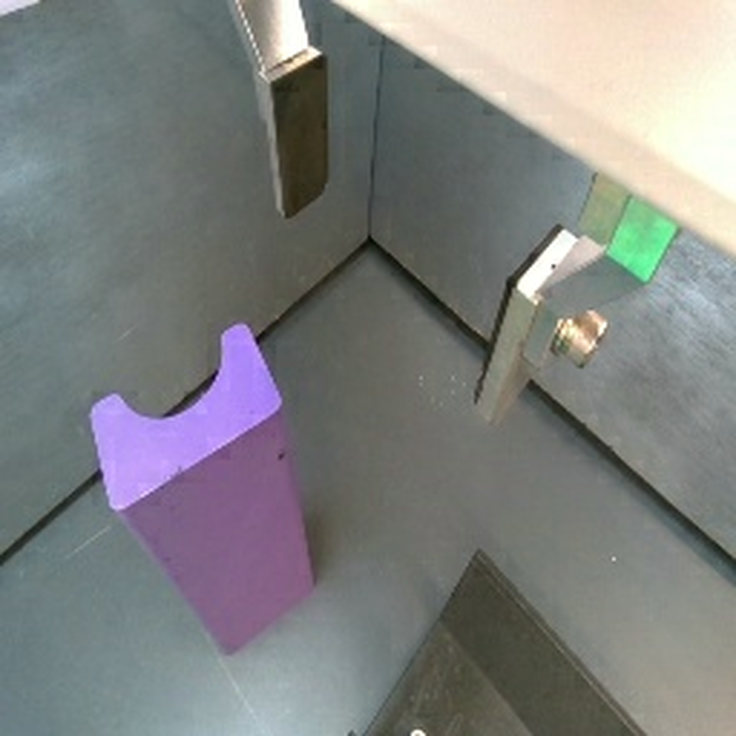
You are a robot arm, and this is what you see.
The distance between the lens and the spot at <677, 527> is 29.3 cm.
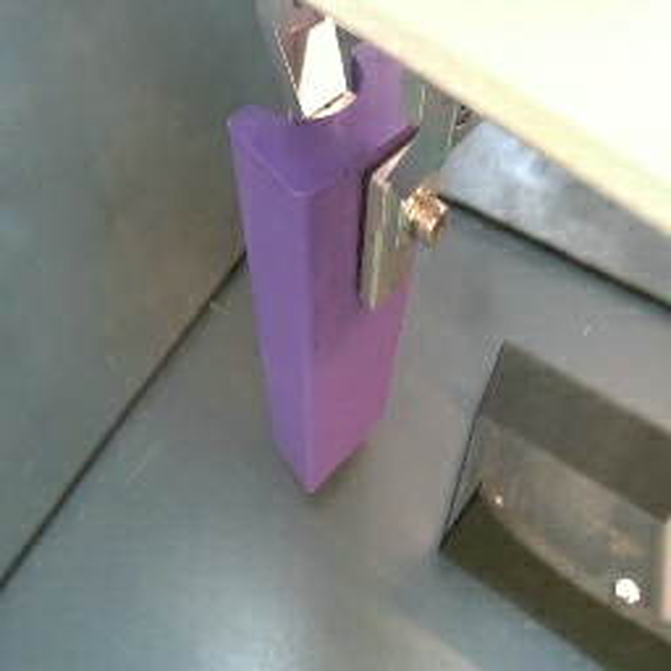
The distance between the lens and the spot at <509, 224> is 36.1 cm.
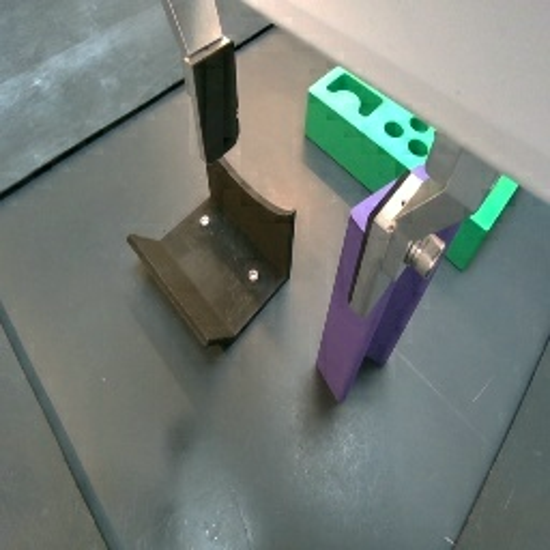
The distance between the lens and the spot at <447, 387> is 29.5 cm.
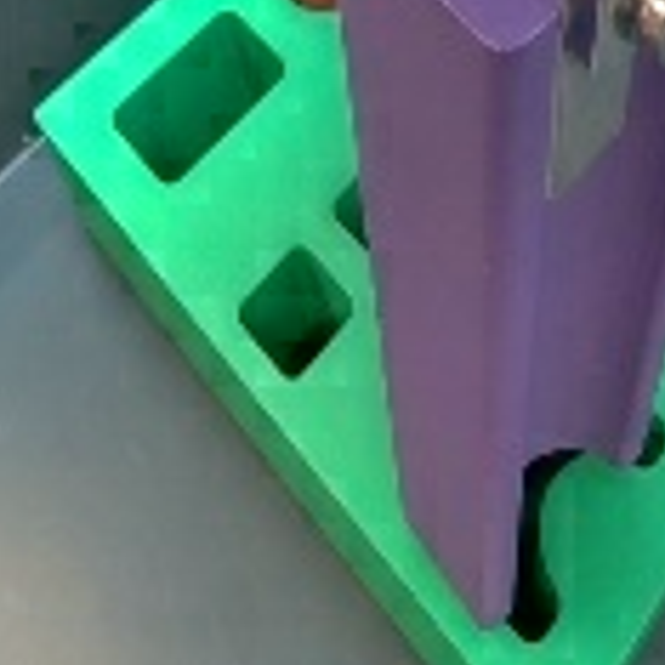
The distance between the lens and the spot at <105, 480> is 31.4 cm.
